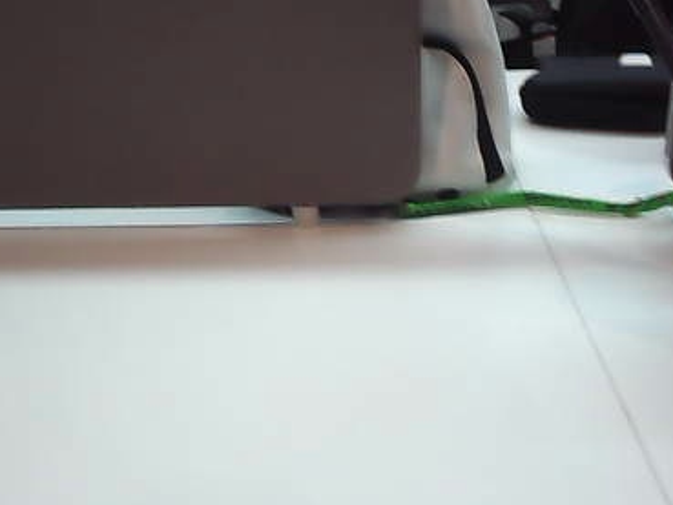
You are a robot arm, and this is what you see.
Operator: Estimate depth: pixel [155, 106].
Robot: 683mm
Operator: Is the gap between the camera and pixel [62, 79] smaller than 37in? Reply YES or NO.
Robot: YES
